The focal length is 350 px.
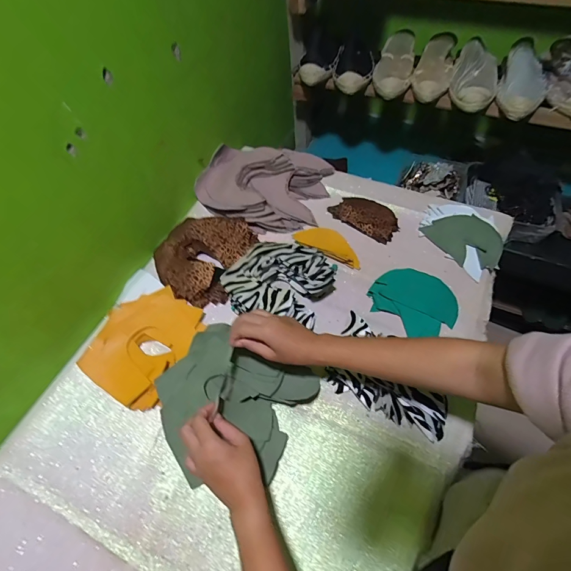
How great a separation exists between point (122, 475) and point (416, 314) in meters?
0.519

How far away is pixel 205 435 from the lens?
406 mm

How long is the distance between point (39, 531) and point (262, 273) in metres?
0.483

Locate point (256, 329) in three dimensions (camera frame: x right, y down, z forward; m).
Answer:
(-0.038, 0.059, 0.459)

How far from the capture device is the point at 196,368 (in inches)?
20.59

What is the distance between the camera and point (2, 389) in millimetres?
492

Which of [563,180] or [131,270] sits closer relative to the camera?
[131,270]

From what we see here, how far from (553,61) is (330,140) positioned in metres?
0.516

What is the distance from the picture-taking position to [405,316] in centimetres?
59.9

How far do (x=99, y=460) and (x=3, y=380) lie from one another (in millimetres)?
176

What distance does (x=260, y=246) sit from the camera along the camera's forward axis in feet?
2.139

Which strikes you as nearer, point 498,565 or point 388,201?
point 498,565

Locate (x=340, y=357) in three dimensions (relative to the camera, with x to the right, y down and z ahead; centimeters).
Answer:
(6.9, 9.2, 43.8)

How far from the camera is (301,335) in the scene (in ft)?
1.519

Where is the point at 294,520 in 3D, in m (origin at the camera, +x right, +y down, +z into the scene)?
(0.012, 0.309, 0.455)

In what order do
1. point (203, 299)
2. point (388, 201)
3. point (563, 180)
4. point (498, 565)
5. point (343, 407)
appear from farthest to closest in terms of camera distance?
point (563, 180) > point (388, 201) > point (203, 299) > point (343, 407) > point (498, 565)

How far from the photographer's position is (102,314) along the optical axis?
0.621m

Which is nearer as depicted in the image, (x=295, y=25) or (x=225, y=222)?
(x=225, y=222)

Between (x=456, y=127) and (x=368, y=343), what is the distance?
3.011ft

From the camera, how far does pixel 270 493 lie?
0.474 metres

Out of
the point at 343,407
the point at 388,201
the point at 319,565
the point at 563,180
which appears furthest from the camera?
the point at 563,180

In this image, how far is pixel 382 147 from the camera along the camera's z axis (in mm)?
1231

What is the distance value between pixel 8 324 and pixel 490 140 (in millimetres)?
1236
